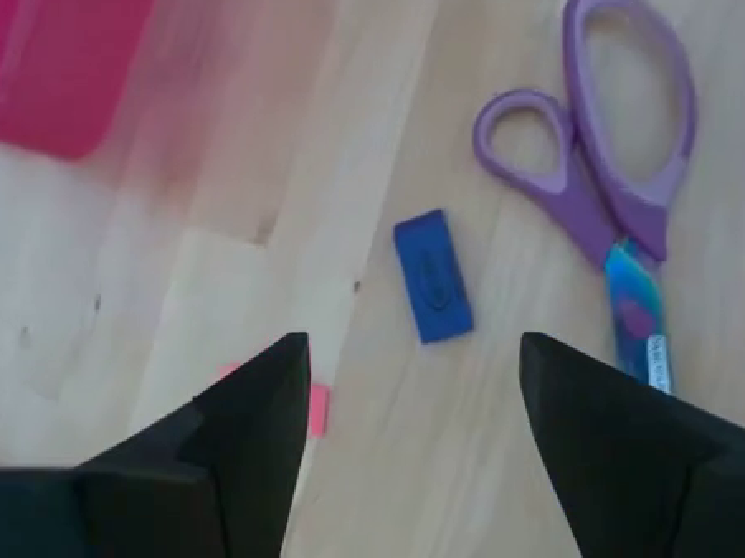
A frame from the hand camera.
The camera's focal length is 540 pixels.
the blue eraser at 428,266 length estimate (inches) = 2
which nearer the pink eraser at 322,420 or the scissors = scissors
